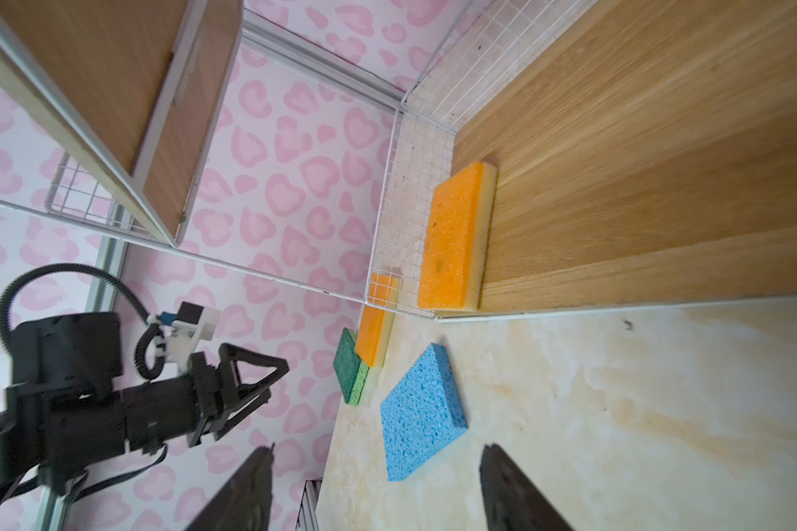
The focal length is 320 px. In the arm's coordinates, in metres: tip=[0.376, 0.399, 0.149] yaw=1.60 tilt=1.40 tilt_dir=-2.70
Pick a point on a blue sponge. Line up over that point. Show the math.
Blue sponge: at (422, 414)
Going straight down, the gripper lands at: (658, 486)
Offset right in the image ≈ -0.156 m
Offset up in the image ≈ 0.071 m
Image right, in the arm's axes = (cos(yaw), sin(yaw)) = (cos(1.60), sin(1.60)) = (-0.029, 1.000)
Image up, in the arm's axes = (-sin(yaw), cos(yaw)) = (-1.000, -0.029)
Move = offset right * image right + offset up * image up = -0.156 * (-0.029, 1.000) + 0.071 * (-1.000, -0.029) = (-0.066, -0.158) m
New position = tip + move = (0.376, 0.399) + (-0.066, -0.158) = (0.310, 0.241) m
Distance to move = sqrt((-0.066)^2 + (-0.158)^2) = 0.171 m
Already lined up (within 0.02 m)? 0.171 >= 0.02, so no
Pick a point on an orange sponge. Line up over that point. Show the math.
Orange sponge: at (375, 328)
Going straight down, the gripper lands at: (658, 486)
Offset right in the image ≈ -0.243 m
Offset up in the image ≈ 0.201 m
Image right, in the arm's axes = (cos(yaw), sin(yaw)) = (cos(1.60), sin(1.60)) = (-0.029, 1.000)
Image up, in the arm's axes = (-sin(yaw), cos(yaw)) = (-1.000, -0.029)
Move = offset right * image right + offset up * image up = -0.243 * (-0.029, 1.000) + 0.201 * (-1.000, -0.029) = (-0.194, -0.249) m
New position = tip + move = (0.376, 0.399) + (-0.194, -0.249) = (0.182, 0.150) m
Distance to move = sqrt((-0.194)^2 + (-0.249)^2) = 0.316 m
Already lined up (within 0.02 m)? 0.316 >= 0.02, so no
